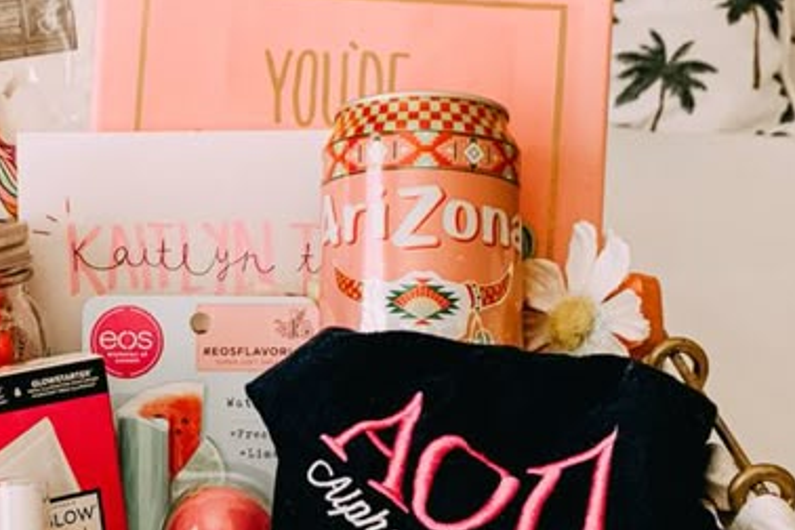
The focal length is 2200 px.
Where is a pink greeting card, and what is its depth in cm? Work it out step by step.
Location: (360, 49)
Opposite edges: (99, 15), (608, 83)
Size in pixels = √((608 - 99)² + (83 - 15)²) = 514 px
Actual size ≈ 21.0 cm
Depth = focal length × actual size / size in pixels = 2200 × 21.0 / 514 = 89.9 cm
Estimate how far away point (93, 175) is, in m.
0.865
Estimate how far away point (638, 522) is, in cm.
69.0
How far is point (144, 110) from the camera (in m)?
0.936
